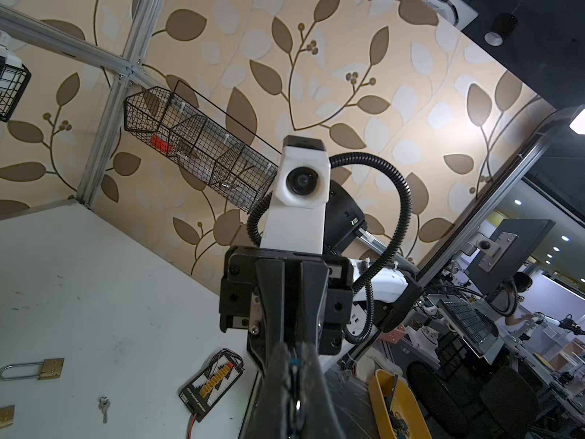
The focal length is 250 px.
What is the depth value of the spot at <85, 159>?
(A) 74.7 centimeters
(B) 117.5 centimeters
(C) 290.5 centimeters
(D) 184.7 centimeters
(A) 74.7 centimeters
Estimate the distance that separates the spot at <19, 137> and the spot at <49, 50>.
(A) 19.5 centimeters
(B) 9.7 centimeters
(A) 19.5 centimeters
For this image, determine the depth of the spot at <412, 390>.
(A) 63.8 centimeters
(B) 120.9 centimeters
(B) 120.9 centimeters
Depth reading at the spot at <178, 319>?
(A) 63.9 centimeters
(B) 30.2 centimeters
(A) 63.9 centimeters
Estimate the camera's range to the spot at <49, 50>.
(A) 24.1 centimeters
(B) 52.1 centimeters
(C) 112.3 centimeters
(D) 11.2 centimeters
(B) 52.1 centimeters
